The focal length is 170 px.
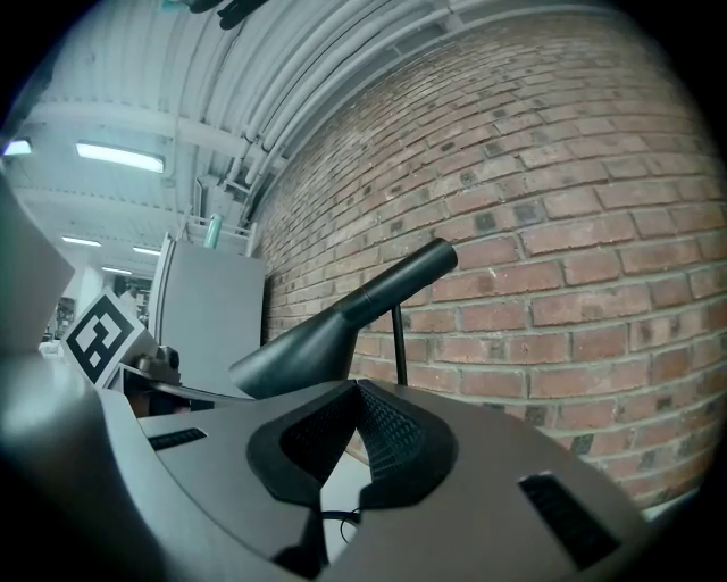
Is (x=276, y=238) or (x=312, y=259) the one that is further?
(x=276, y=238)

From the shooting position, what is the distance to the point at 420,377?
0.319 m

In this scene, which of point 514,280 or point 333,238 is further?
point 333,238

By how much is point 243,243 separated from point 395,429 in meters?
1.673

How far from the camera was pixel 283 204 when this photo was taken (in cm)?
105.8

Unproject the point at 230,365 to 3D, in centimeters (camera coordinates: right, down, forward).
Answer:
(-62.1, 33.6, 65.0)

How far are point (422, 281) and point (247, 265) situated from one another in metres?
0.910

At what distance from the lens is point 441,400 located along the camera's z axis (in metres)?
0.078

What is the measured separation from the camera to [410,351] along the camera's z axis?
0.343 metres

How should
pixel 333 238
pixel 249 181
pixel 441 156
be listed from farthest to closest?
pixel 249 181, pixel 333 238, pixel 441 156

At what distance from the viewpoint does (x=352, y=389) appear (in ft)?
0.325

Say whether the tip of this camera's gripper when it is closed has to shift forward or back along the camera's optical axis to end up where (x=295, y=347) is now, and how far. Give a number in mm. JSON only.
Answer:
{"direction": "forward", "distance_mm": 47}

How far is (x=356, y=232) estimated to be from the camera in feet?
1.659

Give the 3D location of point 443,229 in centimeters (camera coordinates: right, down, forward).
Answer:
(16.9, -13.5, 32.7)

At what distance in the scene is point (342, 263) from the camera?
1.739ft

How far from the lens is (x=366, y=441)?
0.087 m

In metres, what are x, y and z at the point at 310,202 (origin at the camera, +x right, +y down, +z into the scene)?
(-0.252, -0.440, 0.755)

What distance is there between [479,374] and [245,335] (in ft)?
3.018

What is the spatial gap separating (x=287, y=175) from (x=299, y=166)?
0.216m

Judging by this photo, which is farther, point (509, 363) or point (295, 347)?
point (509, 363)

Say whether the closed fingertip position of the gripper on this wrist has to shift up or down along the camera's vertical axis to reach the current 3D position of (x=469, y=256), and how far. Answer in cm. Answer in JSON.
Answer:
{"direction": "up", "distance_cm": 12.3}

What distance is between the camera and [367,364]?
414 millimetres

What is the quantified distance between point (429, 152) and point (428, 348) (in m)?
0.483

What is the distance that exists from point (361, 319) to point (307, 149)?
1.388m

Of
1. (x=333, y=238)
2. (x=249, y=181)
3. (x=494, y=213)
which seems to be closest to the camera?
(x=494, y=213)

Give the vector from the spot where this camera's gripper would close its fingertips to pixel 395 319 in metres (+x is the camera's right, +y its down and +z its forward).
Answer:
(0.044, -0.024, 0.080)

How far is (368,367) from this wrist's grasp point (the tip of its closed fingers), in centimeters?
33.2
